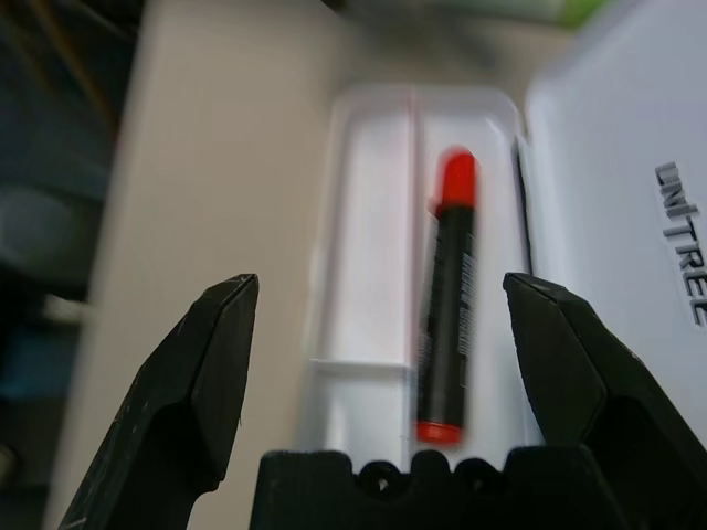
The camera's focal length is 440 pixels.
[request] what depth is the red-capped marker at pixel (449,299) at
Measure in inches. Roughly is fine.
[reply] The red-capped marker at pixel (449,299) sits about 6 inches away.
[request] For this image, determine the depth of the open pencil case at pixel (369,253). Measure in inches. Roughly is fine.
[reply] 7 inches.
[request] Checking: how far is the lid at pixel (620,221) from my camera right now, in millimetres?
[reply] 147 millimetres, roughly.
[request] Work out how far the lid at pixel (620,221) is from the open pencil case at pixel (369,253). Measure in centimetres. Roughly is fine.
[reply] Around 9 centimetres, point to point.
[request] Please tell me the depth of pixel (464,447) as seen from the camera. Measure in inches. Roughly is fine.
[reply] It's roughly 6 inches from the lens.
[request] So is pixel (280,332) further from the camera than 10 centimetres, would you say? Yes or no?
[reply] Yes.
